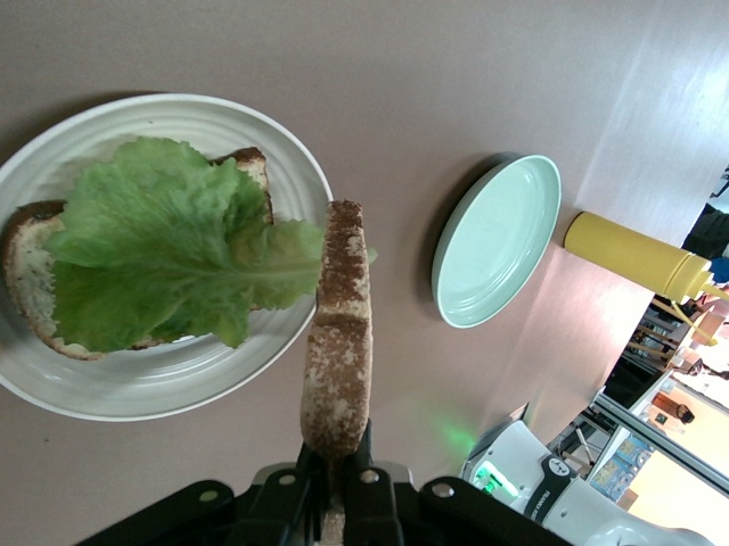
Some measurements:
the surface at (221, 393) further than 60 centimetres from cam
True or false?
false
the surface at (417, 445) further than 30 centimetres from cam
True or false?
true
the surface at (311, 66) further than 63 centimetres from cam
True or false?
false
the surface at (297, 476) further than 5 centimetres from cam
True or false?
true
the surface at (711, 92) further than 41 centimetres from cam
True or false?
true
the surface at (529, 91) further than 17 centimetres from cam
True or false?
true
